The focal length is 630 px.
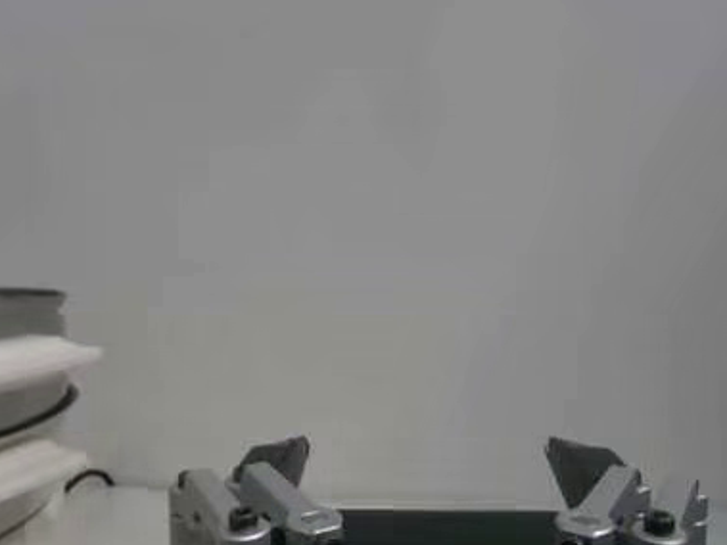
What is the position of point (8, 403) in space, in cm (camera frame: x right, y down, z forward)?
(-19.4, 7.2, 35.1)

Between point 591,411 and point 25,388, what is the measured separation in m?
0.473

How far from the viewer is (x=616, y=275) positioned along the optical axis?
22.66 inches

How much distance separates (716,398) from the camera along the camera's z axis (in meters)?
0.564

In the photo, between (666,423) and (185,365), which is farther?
(185,365)

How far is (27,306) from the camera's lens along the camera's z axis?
1.214ft

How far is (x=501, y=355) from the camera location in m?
0.601

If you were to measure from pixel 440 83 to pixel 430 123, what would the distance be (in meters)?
0.038

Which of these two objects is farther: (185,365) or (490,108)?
(185,365)

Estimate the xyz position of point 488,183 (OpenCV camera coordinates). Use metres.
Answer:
(0.119, -0.084, 0.594)

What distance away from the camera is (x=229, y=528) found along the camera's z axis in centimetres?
14.4

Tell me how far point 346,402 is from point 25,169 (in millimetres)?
420

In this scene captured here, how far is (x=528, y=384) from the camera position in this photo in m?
0.597

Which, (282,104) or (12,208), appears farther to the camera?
(12,208)

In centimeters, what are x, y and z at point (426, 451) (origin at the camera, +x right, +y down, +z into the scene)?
(6.4, 18.0, 62.0)

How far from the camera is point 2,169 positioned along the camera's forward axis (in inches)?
27.46

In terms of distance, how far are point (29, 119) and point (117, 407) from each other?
1.041ft

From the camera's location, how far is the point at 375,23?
0.607m

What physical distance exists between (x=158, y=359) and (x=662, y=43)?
58.0 centimetres

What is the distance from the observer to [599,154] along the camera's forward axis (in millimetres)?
573

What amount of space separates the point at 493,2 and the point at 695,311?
34.1 cm
